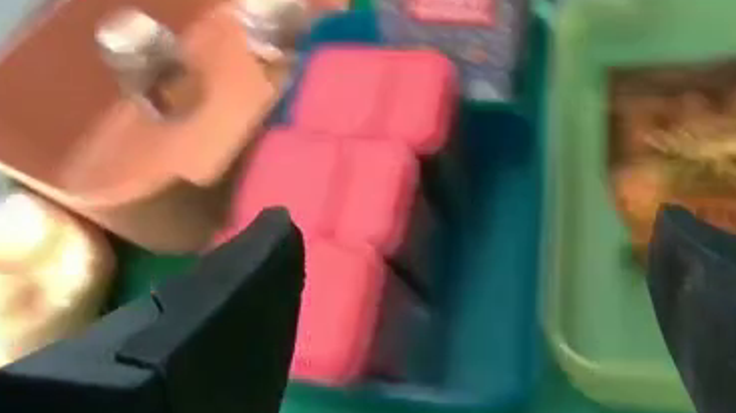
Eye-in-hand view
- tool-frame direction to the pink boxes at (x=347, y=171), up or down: down
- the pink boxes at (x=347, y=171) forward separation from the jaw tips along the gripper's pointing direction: 13.5 cm
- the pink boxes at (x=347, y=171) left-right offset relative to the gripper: left 3.6 cm
